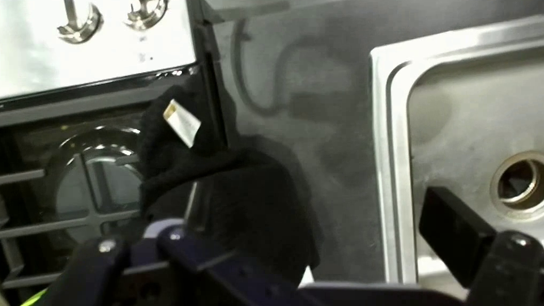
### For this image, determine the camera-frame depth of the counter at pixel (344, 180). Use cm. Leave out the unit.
51.4

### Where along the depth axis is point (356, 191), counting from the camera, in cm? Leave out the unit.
51.8

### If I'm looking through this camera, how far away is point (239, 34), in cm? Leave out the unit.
46.4

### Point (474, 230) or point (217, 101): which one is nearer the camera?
point (474, 230)

